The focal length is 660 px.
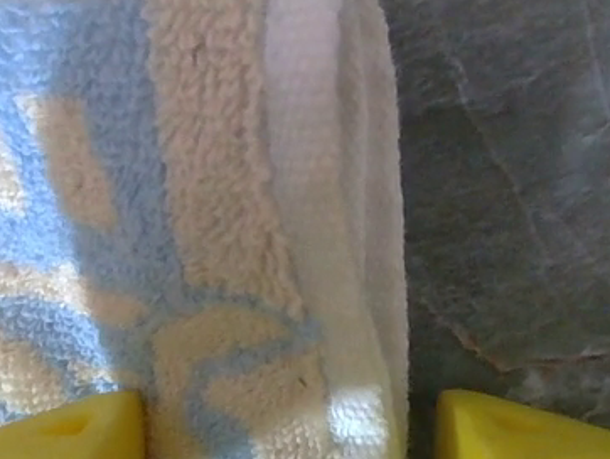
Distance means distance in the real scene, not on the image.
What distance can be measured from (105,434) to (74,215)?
0.090 ft

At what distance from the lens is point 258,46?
7.3cm

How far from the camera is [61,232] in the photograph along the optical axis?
0.285ft

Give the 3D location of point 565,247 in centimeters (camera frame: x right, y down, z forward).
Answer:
(3.4, 0.2, 8.8)

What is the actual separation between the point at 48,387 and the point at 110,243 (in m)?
0.03

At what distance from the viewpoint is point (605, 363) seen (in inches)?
3.54

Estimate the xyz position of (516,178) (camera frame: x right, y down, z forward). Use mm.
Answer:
(28, -7, 88)

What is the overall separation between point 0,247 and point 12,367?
0.02 m

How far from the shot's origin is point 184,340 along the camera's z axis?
0.285 feet

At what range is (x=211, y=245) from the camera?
0.08 metres

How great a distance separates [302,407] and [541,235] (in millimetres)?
39

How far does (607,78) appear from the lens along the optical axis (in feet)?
0.27

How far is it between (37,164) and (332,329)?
4.3cm

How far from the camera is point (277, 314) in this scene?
82mm

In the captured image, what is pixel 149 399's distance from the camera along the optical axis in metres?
0.09

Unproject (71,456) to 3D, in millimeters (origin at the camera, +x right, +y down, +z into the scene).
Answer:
(-26, 25, 74)

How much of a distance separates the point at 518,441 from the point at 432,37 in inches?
2.00

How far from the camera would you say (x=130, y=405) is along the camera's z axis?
88 mm
